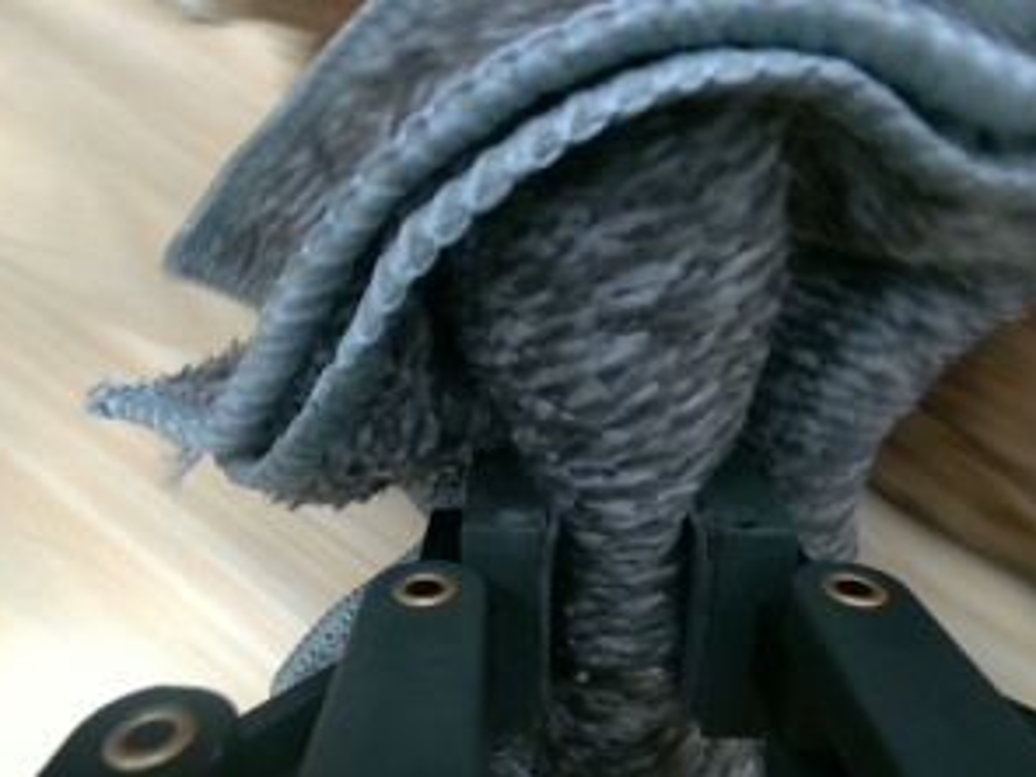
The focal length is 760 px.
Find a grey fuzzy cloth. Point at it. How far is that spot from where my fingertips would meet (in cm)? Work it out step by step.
Where the fingertips would meet: at (590, 463), depth: about 11.2 cm
Grey fuzzy cloth: at (621, 236), depth: about 7.0 cm
Forward = object depth - fingertip depth = 7.0 - 11.2 = -4.2 cm
Right of the fingertips: about -0.1 cm
Down from the fingertips: about -2.3 cm
Total distance = sqrt(forward^2 + right^2 + down^2) = sqrt((-4.2)^2 + (-0.1)^2 + (-2.3)^2) = 4.8 cm
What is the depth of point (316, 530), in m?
0.171
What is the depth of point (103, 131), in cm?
22.8
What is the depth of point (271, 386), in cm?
8.2
